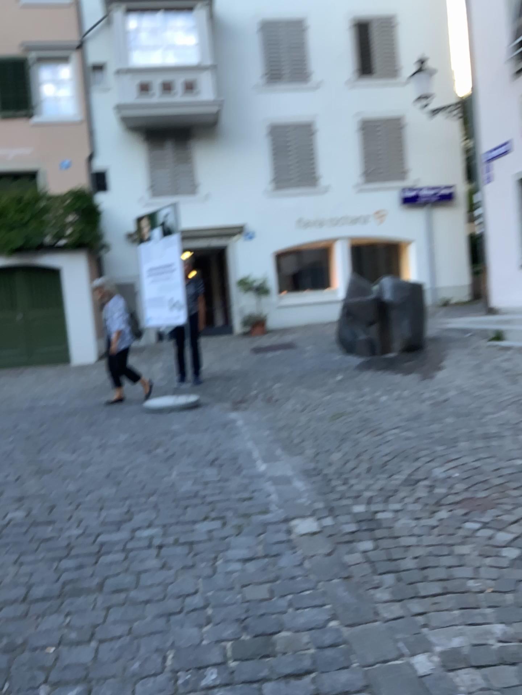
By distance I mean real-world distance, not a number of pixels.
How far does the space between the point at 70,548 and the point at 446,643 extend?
1.84m

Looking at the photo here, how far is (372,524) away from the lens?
2900 mm

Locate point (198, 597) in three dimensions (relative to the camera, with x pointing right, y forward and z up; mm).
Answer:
(-249, 2367, -1045)

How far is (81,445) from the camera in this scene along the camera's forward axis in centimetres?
474

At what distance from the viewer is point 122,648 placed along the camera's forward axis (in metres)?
2.08

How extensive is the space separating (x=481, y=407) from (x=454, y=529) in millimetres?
2248

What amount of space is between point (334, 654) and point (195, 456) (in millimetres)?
2431

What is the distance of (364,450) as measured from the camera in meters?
4.07

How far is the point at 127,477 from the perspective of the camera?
3889 millimetres

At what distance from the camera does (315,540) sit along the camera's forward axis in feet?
9.14

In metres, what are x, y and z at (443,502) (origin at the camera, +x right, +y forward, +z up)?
(0.96, 3.06, -0.85)

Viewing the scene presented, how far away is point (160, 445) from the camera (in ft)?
15.0

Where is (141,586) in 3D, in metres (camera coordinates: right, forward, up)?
(-0.51, 2.49, -1.05)

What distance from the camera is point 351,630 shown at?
2.07 meters

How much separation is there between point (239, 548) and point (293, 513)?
1.51 ft

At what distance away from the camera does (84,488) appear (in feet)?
12.3
